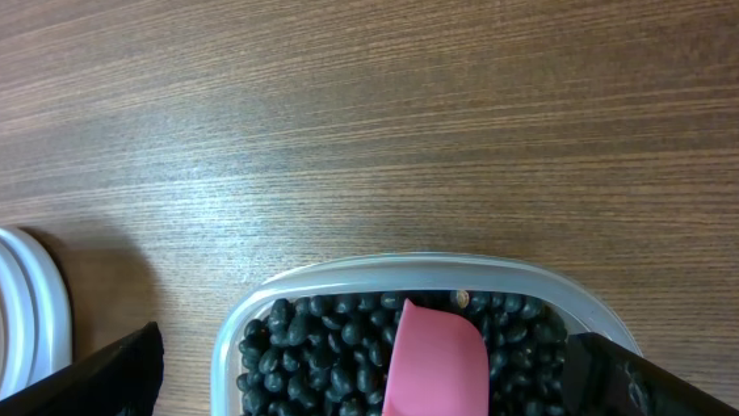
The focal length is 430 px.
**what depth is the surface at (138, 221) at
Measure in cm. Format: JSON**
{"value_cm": 29.0}

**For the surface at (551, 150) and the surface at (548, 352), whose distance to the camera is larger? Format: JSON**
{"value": "surface at (551, 150)"}

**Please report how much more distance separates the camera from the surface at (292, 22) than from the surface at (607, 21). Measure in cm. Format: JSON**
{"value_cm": 5.6}

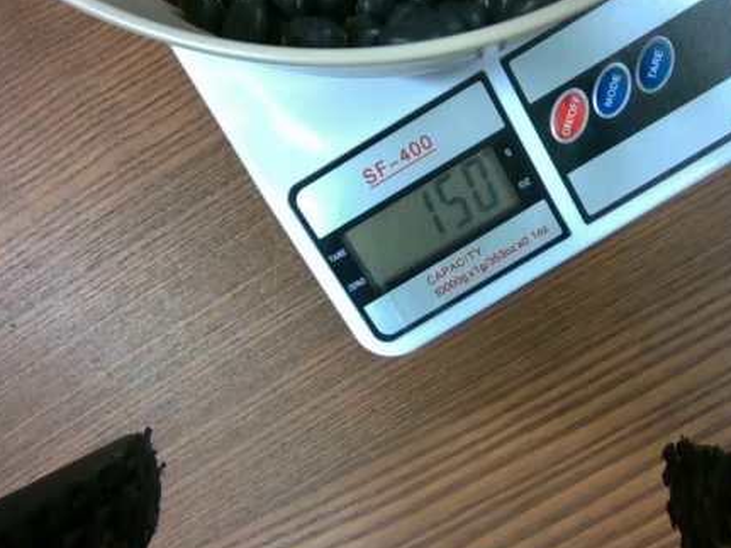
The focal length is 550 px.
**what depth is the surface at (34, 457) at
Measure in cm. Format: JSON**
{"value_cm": 20.7}

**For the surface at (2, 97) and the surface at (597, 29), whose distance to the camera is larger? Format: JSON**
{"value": "surface at (2, 97)"}

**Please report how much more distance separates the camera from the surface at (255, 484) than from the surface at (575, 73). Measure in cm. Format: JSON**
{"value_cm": 4.6}

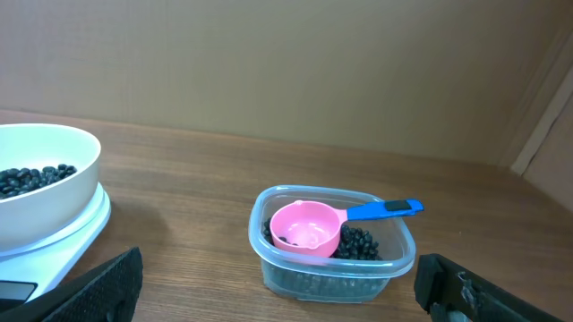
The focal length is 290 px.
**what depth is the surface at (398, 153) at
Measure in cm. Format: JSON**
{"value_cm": 65.0}

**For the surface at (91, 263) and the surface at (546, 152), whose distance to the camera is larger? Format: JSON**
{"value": "surface at (546, 152)"}

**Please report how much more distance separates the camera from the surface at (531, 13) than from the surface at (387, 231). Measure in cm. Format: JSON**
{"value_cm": 19.9}

